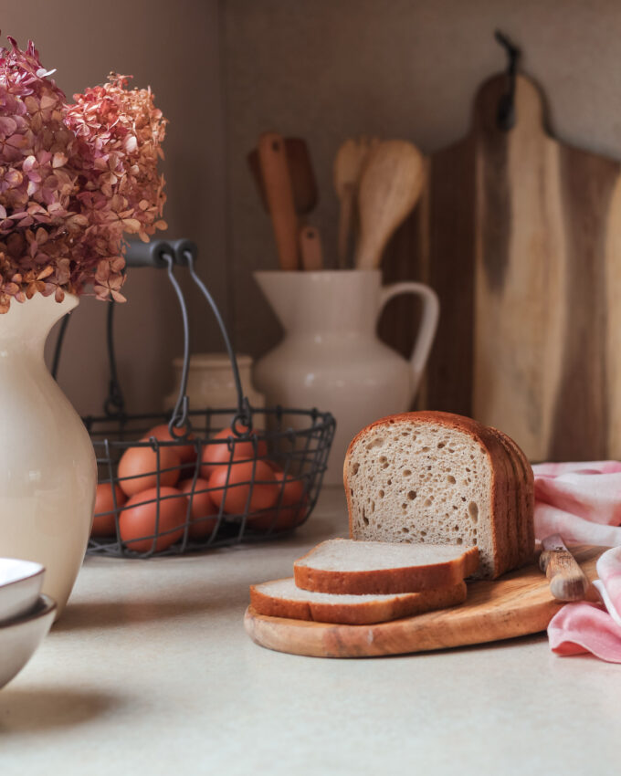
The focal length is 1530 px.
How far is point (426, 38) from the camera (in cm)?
171.5
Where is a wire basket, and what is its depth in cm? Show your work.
Pixel: (197, 456)
Endpoints: (129, 248), (238, 541)
Span in pixels = √((238 − 129)² + (541 − 248)²) = 313 px
Physical span ≈ 24.8 cm
Distance from the camera = focal length × physical span ÷ span in pixels = 1530 × 24.8 ÷ 313 = 121.2 cm
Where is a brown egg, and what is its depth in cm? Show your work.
Pixel: (147, 519)
Endpoints: (122, 540), (185, 497)
Span in pixels = √((185 − 122)² + (540 − 497)²) = 76 px
Physical span ≈ 5.9 cm
Distance from the camera = focal length × physical span ÷ span in pixels = 1530 × 5.9 ÷ 76 = 118.8 cm
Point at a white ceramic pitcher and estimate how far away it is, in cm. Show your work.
Pixel: (341, 350)
Endpoints: (317, 273), (341, 481)
Span in pixels = √((341 − 317)² + (481 − 273)²) = 209 px
Physical span ≈ 20.9 cm
Distance from the camera = focal length × physical span ÷ span in pixels = 1530 × 20.9 ÷ 209 = 153.0 cm
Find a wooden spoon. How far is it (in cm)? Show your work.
Pixel: (278, 198)
Endpoints: (268, 132), (291, 267)
Span in pixels = √((291 − 268)² + (267 − 132)²) = 137 px
Physical span ≈ 13.9 cm
Distance from the camera = focal length × physical span ÷ span in pixels = 1530 × 13.9 ÷ 137 = 155.2 cm
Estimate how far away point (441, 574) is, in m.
0.984
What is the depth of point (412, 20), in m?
1.717
